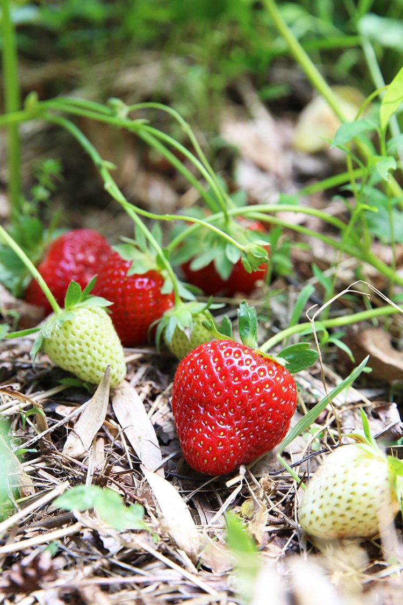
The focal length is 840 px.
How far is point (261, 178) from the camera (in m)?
0.35
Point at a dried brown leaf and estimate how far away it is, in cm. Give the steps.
Pixel: (175, 513)
Edges: (142, 466), (195, 560)
Apparent size = √((195 − 142)² + (560 − 466)²) = 108 px
Physical size ≈ 2.6 cm
Distance = focal length × physical size / apparent size = 840 × 2.6 / 108 = 20.2 cm
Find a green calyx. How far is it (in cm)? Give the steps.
Pixel: (223, 248)
Edges: (172, 254), (268, 244)
Apparent size = √((268 − 172)² + (254 − 244)²) = 97 px
Physical size ≈ 2.9 cm
Distance = focal length × physical size / apparent size = 840 × 2.9 / 97 = 25.1 cm
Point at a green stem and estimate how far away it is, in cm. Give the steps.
Pixel: (117, 193)
Edges: (61, 116), (179, 301)
Apparent size = √((179 − 61)² + (301 − 116)²) = 219 px
Physical size ≈ 6.7 cm
Distance = focal length × physical size / apparent size = 840 × 6.7 / 219 = 25.7 cm
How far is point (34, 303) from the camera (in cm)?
27.3
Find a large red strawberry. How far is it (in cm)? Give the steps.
Pixel: (234, 398)
Edges: (195, 469), (256, 310)
Apparent size = √((256 − 195)² + (469 − 310)²) = 170 px
Physical size ≈ 4.3 cm
Distance = focal length × physical size / apparent size = 840 × 4.3 / 170 = 21.2 cm
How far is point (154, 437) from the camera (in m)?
0.23
